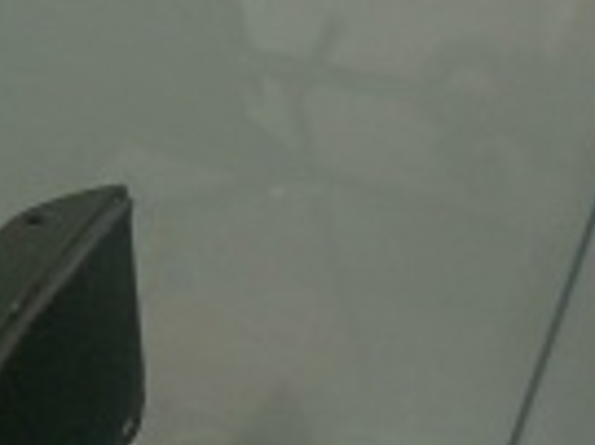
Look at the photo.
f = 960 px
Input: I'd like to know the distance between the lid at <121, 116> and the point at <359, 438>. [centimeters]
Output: 6.7
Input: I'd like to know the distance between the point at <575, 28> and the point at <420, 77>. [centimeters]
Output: 2.5
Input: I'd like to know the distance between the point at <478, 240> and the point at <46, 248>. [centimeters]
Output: 7.1
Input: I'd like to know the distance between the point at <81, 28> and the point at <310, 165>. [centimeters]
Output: 5.2
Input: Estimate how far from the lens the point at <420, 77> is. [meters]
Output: 0.148
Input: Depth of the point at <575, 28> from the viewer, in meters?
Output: 0.143
